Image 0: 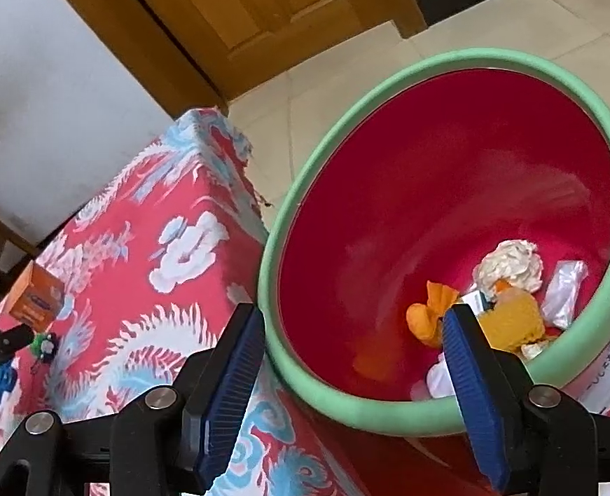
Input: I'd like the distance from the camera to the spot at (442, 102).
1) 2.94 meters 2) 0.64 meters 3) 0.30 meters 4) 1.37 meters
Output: 3) 0.30 meters
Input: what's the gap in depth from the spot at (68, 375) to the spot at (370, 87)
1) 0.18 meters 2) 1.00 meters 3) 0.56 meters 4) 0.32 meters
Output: 2) 1.00 meters
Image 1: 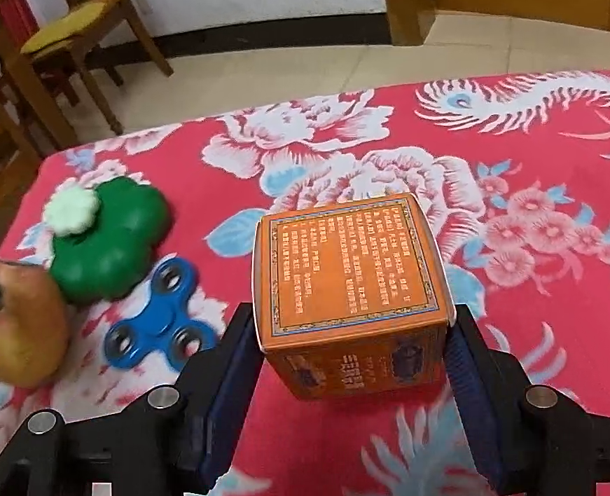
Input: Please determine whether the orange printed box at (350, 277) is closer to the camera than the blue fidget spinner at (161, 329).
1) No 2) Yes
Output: 2) Yes
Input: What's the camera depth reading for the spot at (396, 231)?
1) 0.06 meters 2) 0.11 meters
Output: 2) 0.11 meters
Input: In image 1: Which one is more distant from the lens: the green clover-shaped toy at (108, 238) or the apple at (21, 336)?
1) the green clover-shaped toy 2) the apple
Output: 1) the green clover-shaped toy
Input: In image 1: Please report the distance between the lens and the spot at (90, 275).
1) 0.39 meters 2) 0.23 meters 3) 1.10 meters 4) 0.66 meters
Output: 2) 0.23 meters
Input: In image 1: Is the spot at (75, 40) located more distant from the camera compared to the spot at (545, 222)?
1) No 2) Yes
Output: 2) Yes
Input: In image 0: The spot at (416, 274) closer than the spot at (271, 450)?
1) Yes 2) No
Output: 2) No
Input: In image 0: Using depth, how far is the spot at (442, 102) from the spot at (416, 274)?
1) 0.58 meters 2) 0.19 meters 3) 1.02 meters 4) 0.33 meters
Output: 2) 0.19 meters
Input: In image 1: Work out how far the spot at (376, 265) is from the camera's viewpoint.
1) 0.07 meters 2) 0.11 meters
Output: 2) 0.11 meters
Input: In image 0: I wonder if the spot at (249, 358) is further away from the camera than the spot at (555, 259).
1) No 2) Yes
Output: 1) No
